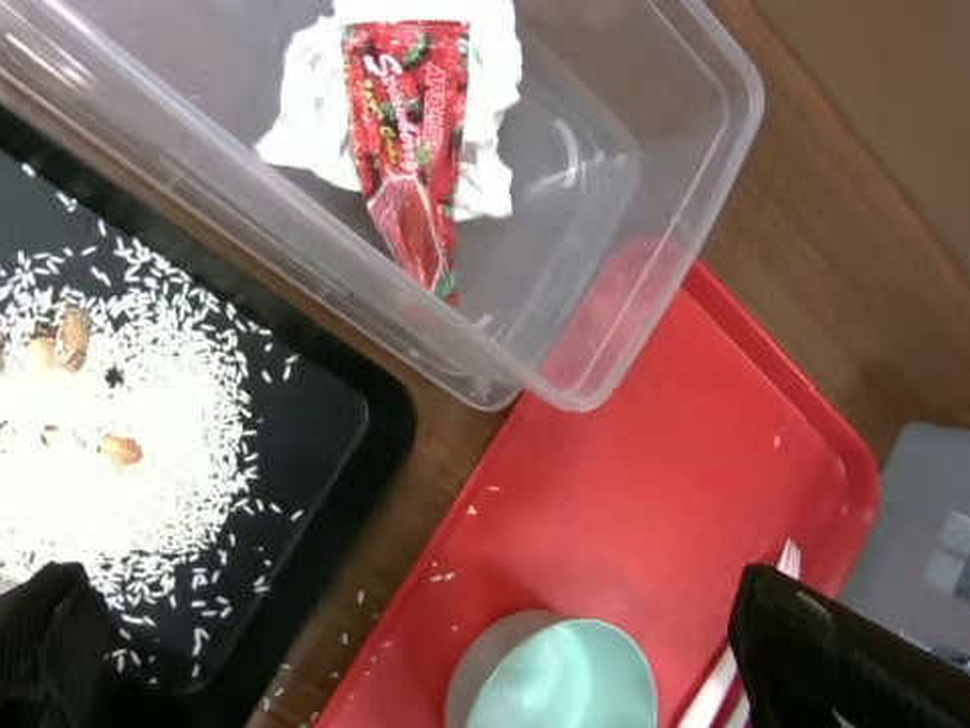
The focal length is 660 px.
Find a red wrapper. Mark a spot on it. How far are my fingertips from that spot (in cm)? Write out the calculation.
Where the fingertips would meet: pixel (412, 598), depth ≈ 9.5 cm
Red wrapper: pixel (407, 57), depth ≈ 28.8 cm
Ahead = object depth − fingertip depth = 28.8 − 9.5 = 19.3 cm
Right of the fingertips ≈ -0.4 cm
Down from the fingertips ≈ -17.0 cm
Distance = √(ahead² + right² + down²) = √(19.3² + (-0.4)² + (-17.0)²) = 25.7 cm
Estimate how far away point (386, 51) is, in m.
0.286
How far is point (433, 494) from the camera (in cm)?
35.2
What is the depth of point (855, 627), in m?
0.071
